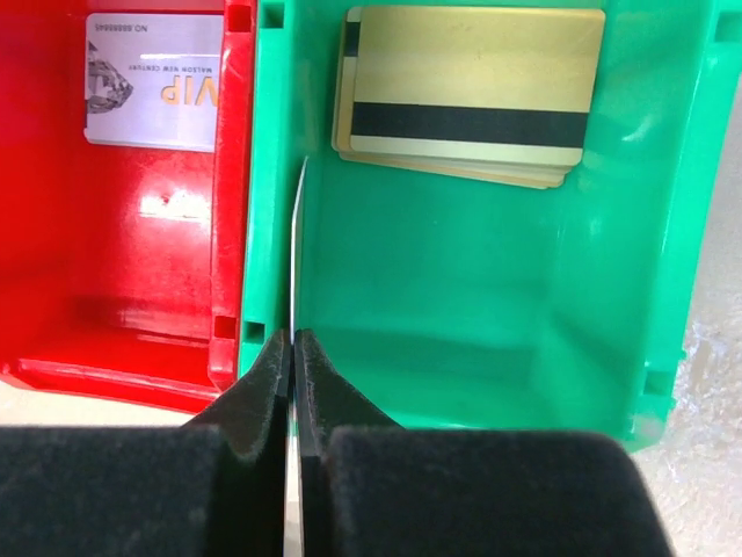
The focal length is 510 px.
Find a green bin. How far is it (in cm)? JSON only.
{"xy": [495, 296], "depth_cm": 21.3}
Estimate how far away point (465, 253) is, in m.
0.212
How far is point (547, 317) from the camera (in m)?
0.210
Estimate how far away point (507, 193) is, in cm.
20.5
